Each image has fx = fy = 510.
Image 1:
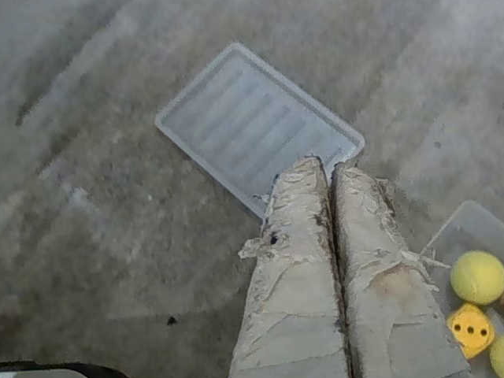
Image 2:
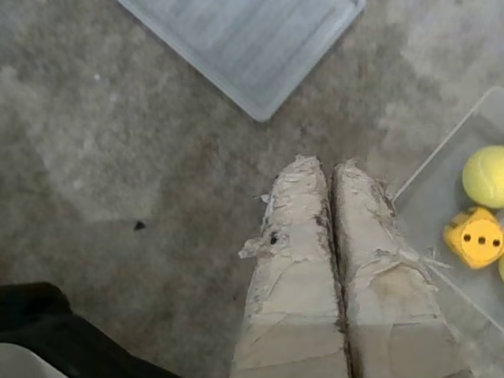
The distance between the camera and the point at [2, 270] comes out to sixty-two centimetres.
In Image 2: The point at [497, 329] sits fifty-five centimetres from the camera.
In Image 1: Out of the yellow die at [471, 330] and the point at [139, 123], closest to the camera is the yellow die at [471, 330].
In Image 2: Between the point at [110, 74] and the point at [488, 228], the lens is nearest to the point at [488, 228].
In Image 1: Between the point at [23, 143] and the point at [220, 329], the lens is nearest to the point at [220, 329].
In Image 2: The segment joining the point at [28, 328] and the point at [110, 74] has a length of thirty-two centimetres.
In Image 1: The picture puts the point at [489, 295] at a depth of fifty-seven centimetres.
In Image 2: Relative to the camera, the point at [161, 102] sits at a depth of fifty-nine centimetres.
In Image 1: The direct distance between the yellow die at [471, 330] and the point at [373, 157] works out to twenty-seven centimetres.
